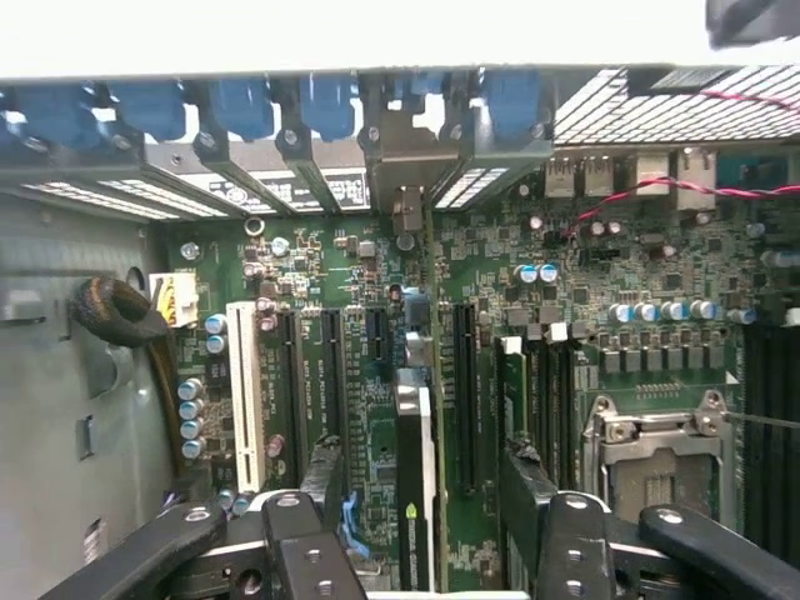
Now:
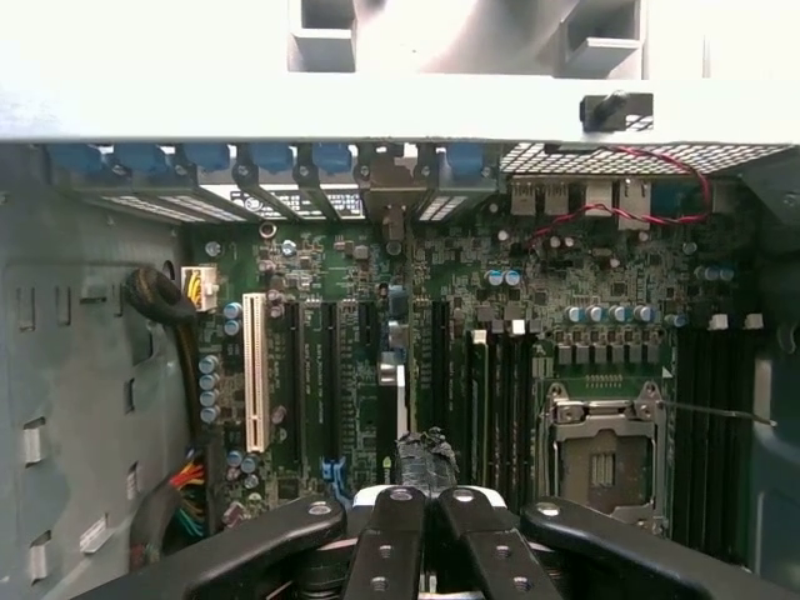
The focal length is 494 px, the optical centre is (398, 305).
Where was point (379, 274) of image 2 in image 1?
[389, 274]
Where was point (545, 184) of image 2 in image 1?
[585, 159]
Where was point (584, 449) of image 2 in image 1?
[638, 472]
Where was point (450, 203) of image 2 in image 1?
[482, 179]
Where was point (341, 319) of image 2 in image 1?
[346, 329]
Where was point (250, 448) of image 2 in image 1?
[242, 487]
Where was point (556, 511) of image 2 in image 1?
on the gripper
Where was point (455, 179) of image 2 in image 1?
[496, 141]
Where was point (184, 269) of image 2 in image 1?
[153, 277]
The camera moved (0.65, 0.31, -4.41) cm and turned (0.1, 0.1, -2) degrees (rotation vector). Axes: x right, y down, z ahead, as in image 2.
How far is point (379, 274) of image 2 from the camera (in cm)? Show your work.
Match in image 1: (389, 274)
Lens distortion: small
With the camera's turn undone = (389, 274) rotated by (-0.1, -0.1, 2) degrees = (389, 275)
Disparity in x = 389 - 379 = 10 px
Pixels from centre = 389 - 398 = -9 px
Depth = (focal length * move right - pixels from centre * move ahead) / disparity = (494 * 0.65 - (-9) * (-4.41)) / 10 = (321.1 - 39.69) / 10 = 281.41 / 10 = 28.1 cm
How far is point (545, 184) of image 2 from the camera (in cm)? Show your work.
Match in image 1: (585, 159)
Lens distortion: small
With the camera's turn undone = (585, 159) rotated by (-0.1, -0.1, 2) degrees = (589, 167)
Disparity in x = 589 - 545 = 44 px
Pixels from centre = 589 - 398 = 191 px
Depth = (focal length * move right - pixels from centre * move ahead) / disparity = (494 * 0.65 - 191 * (-4.41)) / 44 = (321.1 - (-842.31)) / 44 = 1163.41 / 44 = 26.4 cm
